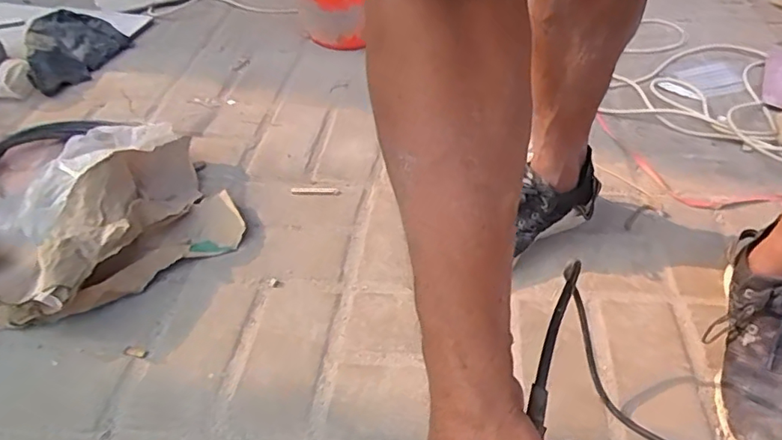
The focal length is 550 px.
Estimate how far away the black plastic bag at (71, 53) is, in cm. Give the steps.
Endpoints: (31, 84), (130, 38)
Physical size ≈ 22.1 cm
Size in pixels = √((130 - 31)² + (84 - 38)²) = 109 px
Distance from the camera = focal length × physical size / size in pixels = 550 × 22.1 / 109 = 111.5 cm
